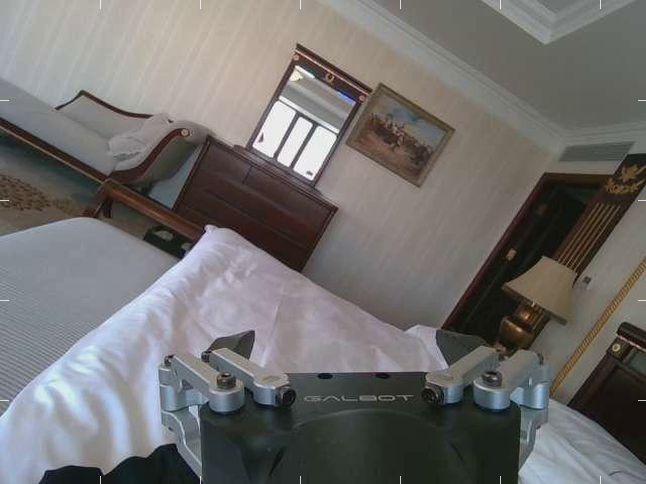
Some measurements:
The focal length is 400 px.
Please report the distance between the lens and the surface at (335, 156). about 3.54 m
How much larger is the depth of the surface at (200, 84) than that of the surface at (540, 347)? about 0.70 m
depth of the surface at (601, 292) about 2.42 m
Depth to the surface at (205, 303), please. about 1.04 m
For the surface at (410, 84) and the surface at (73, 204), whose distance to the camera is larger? the surface at (410, 84)
